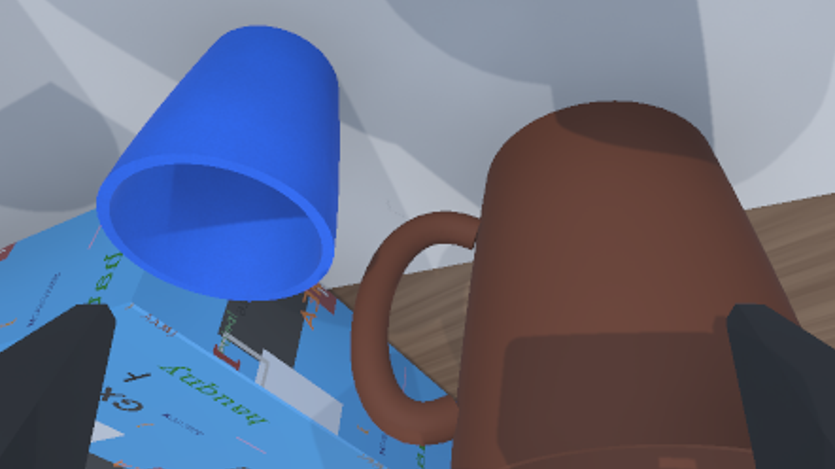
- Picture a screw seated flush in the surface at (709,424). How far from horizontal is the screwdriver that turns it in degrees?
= 2
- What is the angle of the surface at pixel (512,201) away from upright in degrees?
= 6
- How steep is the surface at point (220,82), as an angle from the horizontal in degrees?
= 82
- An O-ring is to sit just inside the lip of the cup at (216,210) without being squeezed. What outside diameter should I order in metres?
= 0.05
